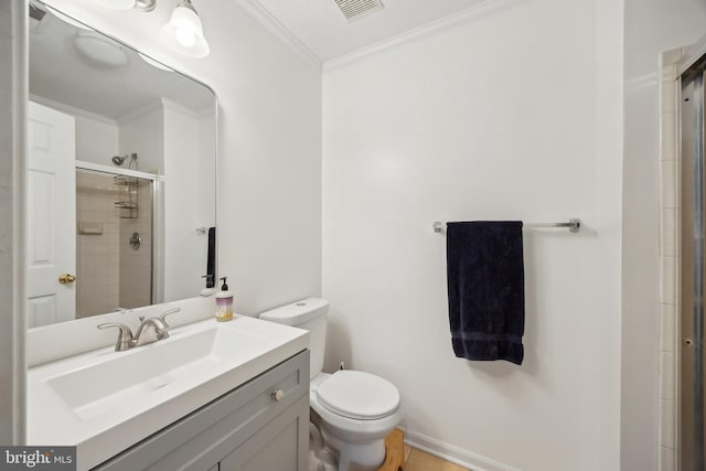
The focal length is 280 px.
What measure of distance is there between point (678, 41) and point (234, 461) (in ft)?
6.43

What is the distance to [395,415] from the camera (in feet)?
3.95

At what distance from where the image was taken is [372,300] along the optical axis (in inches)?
66.7

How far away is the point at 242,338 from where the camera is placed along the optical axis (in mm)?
1039

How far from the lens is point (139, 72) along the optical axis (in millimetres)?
1015

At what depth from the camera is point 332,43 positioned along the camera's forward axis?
5.46ft

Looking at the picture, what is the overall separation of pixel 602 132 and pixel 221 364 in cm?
167

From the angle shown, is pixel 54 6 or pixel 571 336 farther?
pixel 571 336

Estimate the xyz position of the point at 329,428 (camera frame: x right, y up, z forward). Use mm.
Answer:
(-110, -894, 1274)

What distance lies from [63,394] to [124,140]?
0.79 m

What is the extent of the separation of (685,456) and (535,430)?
0.48m

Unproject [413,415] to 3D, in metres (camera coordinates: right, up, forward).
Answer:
(0.34, -1.02, 1.56)

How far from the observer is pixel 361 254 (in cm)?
173

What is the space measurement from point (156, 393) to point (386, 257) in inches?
48.3

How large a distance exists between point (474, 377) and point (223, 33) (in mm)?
2060

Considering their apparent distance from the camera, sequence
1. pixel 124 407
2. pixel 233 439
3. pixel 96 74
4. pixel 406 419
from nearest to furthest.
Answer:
pixel 124 407
pixel 233 439
pixel 96 74
pixel 406 419

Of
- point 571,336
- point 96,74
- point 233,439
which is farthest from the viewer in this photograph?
point 571,336

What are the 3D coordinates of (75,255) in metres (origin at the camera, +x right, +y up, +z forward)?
(-0.86, -0.06, 0.86)

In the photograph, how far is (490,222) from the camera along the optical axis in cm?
133

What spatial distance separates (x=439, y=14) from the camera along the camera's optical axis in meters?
1.44

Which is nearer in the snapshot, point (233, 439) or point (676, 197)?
point (233, 439)

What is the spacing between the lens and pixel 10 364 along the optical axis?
1.03ft
